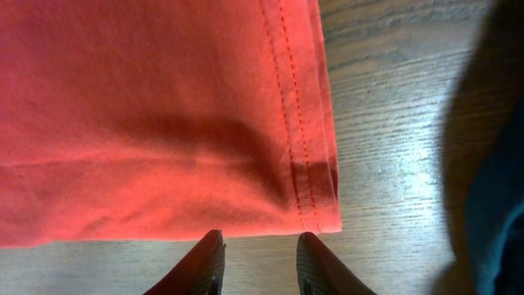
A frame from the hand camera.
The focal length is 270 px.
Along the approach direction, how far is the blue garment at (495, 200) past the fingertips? 0.8 centimetres
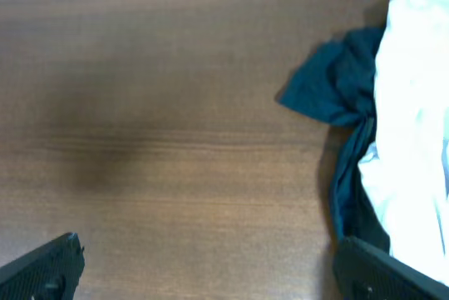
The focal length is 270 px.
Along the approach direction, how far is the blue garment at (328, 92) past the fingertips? 30.3 centimetres
